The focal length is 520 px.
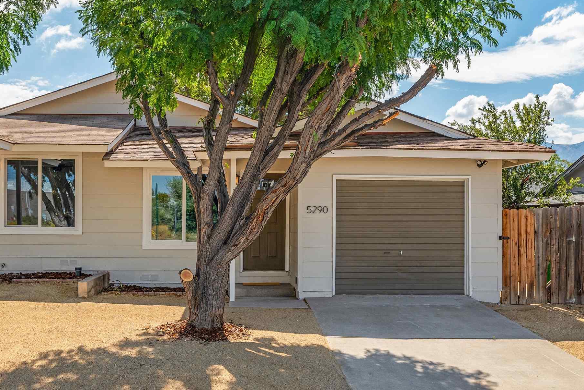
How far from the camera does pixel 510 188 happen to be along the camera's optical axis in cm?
1534

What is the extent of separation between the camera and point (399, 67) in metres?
8.23

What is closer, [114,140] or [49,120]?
[114,140]

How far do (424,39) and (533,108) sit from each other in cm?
1574

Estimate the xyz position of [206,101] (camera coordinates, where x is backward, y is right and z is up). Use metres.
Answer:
(-13.99, -2.29, 2.46)

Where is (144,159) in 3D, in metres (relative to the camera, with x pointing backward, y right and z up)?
(-10.02, -2.87, 0.67)

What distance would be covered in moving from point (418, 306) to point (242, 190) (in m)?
4.34

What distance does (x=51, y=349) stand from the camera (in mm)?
6265

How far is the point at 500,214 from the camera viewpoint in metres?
10.5

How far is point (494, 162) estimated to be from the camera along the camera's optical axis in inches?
412

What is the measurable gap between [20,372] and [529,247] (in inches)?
350

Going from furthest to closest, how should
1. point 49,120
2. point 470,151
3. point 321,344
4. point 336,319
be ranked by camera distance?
point 49,120 → point 470,151 → point 336,319 → point 321,344

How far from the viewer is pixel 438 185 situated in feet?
34.8

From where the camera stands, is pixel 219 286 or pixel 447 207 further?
pixel 447 207

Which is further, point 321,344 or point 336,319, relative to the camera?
point 336,319

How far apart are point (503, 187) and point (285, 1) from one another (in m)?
11.6

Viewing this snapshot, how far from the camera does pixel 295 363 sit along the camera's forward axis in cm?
606

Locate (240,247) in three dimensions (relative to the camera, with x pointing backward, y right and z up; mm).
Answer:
(-7025, -702, -715)

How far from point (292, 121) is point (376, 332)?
334 centimetres

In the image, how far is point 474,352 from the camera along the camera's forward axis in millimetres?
6850

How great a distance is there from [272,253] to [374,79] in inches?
203

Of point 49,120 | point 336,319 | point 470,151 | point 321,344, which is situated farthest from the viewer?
point 49,120

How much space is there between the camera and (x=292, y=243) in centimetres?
1123
